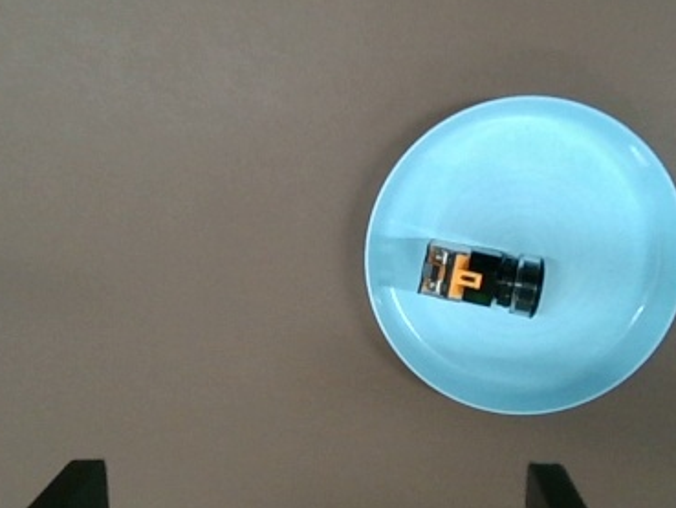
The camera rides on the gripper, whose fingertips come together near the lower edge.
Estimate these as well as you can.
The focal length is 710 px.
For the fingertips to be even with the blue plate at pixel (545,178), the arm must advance 26.2cm.
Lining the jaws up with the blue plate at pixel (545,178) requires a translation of 11.8cm right and 7.2cm up.
